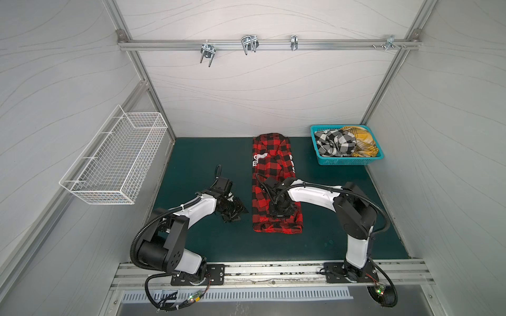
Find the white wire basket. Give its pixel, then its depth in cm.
(117, 167), 70.0 cm
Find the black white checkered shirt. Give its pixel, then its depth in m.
(333, 142), 1.115 m
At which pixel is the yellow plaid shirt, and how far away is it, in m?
(365, 145), 1.052 m
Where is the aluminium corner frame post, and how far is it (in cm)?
(134, 55), 85.7 cm
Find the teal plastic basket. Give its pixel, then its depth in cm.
(314, 128), 117.1 cm
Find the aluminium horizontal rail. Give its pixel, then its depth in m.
(120, 46), 0.800 m
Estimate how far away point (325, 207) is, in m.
0.577
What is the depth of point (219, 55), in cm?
87.8
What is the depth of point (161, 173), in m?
1.129
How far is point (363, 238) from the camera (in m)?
0.496
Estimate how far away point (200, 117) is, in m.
1.168
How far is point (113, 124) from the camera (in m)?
0.728
